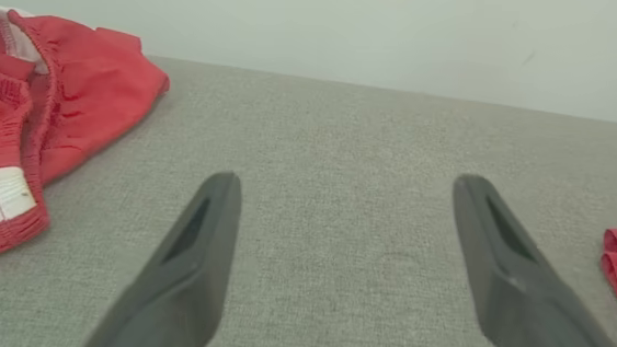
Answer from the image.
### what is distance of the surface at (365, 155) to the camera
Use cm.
Roughly 34.8cm from the viewpoint.

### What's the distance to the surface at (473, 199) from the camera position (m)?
Close to 0.095m.

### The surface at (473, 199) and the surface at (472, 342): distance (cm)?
Roughly 16.4cm.

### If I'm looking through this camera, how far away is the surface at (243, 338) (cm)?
About 22.9cm.

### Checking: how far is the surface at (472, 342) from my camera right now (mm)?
237mm.

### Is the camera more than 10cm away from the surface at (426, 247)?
Yes.

